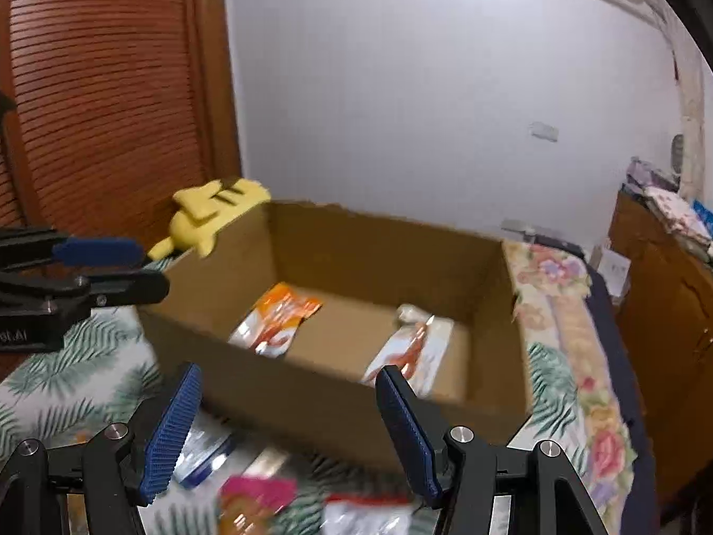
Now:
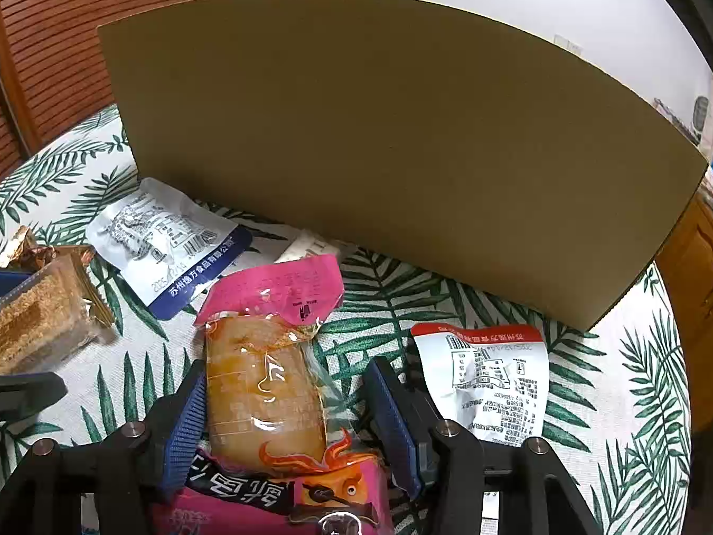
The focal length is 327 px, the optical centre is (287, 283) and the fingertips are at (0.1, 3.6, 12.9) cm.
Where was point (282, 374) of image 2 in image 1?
[250, 524]
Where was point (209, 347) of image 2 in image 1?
[222, 511]
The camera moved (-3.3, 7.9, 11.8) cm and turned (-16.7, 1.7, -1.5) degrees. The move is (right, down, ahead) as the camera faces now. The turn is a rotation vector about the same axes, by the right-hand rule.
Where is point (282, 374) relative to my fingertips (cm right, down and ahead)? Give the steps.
Match in image 1: (250, 524)
Lens distortion: too large to triangulate
Depth ≈ 10.0 cm
Right of the camera = (x − centre x) × depth / focal length = (282 − 287) × 10.0 / 327 = -0.2 cm
Down from the camera = (y − centre y) × depth / focal length = (374 − 283) × 10.0 / 327 = 2.8 cm
Offset = (right, down, depth) − fingertips = (-0.2, 2.8, 10.0) − (0.1, 3.6, 12.9) = (-0.3, -0.8, -2.9) cm
Between the fingers? maybe
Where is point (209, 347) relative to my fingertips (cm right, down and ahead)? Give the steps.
Match in image 1: (222, 511)
Lens distortion: too large to triangulate
Depth ≈ 11.2 cm
Right of the camera ≈ -2.8 cm
Down from the camera ≈ 2.3 cm
Offset = (right, down, depth) − fingertips = (-2.8, 2.3, 11.2) − (0.1, 3.6, 12.9) = (-2.9, -1.3, -1.7) cm
Between the fingers? maybe
